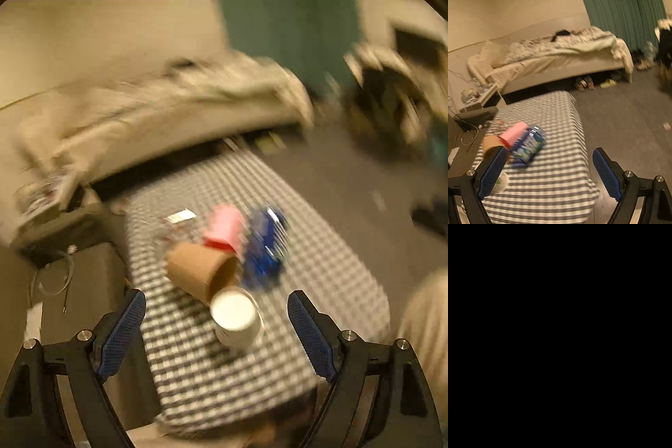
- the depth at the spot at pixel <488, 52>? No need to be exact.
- From where the picture was taken, the spot at pixel <488, 52> is about 1.7 m away.
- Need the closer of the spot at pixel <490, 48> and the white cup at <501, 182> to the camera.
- From the camera's viewpoint, the closer of the spot at pixel <490, 48> and the white cup at <501, 182> is the white cup at <501, 182>.
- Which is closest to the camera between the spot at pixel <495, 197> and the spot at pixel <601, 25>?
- Comparing the spot at pixel <495, 197> with the spot at pixel <601, 25>, the nearer to the camera is the spot at pixel <495, 197>.
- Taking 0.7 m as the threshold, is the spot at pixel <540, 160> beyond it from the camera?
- No.
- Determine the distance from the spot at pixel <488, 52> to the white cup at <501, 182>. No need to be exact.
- A straight line from the spot at pixel <488, 52> to the white cup at <501, 182> would be 2.2 m long.
